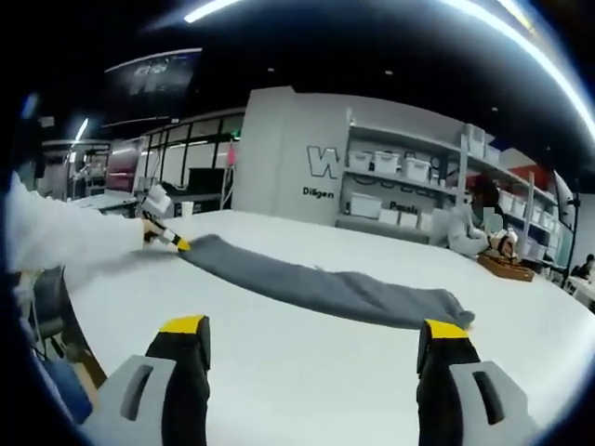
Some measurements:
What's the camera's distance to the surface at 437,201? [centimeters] about 242.9 centimeters
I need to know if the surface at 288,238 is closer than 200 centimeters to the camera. yes
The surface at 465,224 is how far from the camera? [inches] about 40.7 inches
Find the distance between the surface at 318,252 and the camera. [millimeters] about 693 millimeters
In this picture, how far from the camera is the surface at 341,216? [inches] about 90.4 inches
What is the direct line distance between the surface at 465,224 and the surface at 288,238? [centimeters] about 118.4 centimeters
